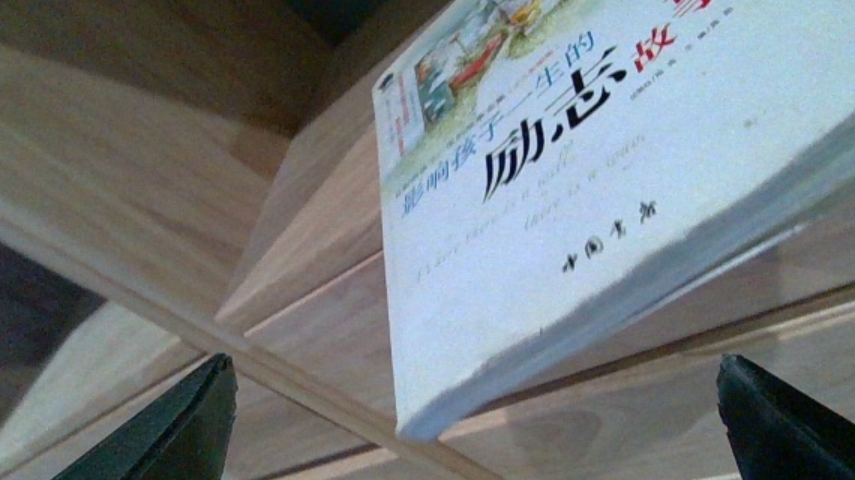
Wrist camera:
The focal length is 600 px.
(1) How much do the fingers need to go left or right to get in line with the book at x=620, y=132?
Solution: right: 4.1cm
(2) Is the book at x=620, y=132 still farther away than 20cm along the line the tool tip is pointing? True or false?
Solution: false
